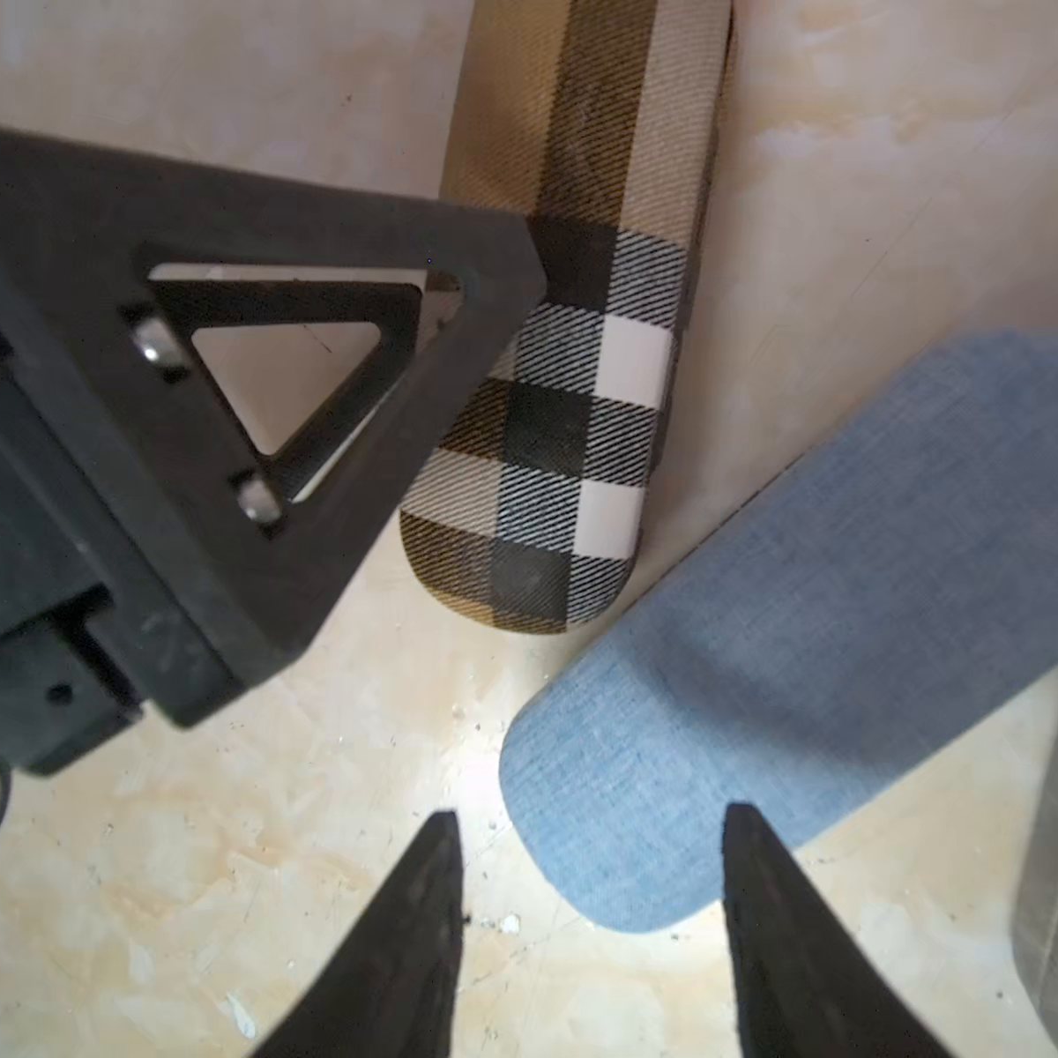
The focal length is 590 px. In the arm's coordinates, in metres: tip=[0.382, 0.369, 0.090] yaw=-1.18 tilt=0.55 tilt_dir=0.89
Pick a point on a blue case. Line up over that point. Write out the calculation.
Blue case: at (877, 596)
Spot straight below the gripper: (634, 768)
Gap right in the picture ~ 0.049 m
Gap up in the picture ~ 0.038 m
Picture right, in the arm's axes = (cos(yaw), sin(yaw)) = (cos(-1.18), sin(-1.18)) = (0.381, -0.925)
Picture up, in the arm's axes = (-sin(yaw), cos(yaw)) = (0.925, 0.381)
Move = gap right * picture right + gap up * picture up = 0.049 * (0.381, -0.925) + 0.038 * (0.925, 0.381) = (0.054, -0.031) m
Target = tip + move = (0.382, 0.369) + (0.054, -0.031) = (0.436, 0.338) m
Length of the move = sqrt(0.054**2 + (-0.031)**2) = 0.062 m
Lined up before moving (within 0.02 m)? 0.062 >= 0.02, so no
